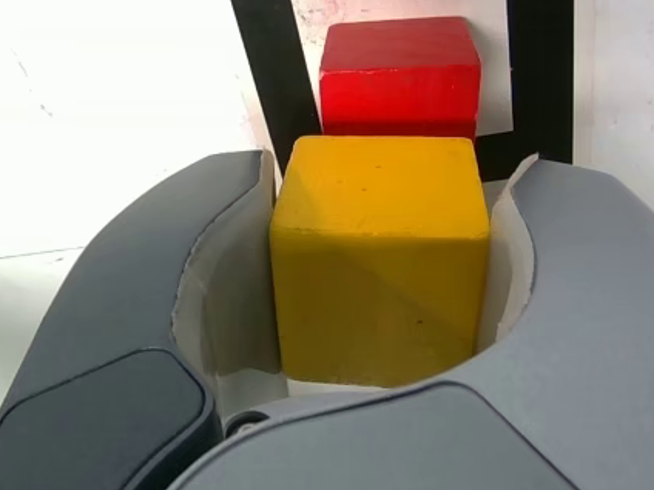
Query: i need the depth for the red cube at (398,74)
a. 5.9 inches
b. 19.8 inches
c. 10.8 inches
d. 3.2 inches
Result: a
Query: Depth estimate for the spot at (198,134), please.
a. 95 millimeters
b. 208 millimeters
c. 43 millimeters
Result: b
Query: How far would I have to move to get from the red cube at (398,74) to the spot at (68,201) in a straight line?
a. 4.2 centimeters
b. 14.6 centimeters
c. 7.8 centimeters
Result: b
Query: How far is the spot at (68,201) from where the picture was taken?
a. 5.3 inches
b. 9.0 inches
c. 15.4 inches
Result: b
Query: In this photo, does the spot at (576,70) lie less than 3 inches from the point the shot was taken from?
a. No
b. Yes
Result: a
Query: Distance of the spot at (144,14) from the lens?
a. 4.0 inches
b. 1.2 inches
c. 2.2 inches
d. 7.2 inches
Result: d
